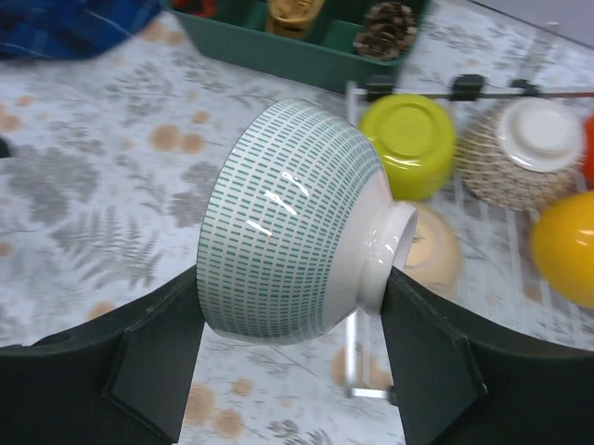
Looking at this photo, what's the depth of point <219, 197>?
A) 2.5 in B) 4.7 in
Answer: B
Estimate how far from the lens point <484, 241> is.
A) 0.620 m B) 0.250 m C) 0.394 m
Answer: C
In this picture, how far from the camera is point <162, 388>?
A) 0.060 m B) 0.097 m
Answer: B
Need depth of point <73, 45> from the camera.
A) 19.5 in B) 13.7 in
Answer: A
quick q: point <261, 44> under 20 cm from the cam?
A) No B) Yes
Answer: A
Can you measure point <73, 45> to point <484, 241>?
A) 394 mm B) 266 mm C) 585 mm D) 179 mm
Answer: C
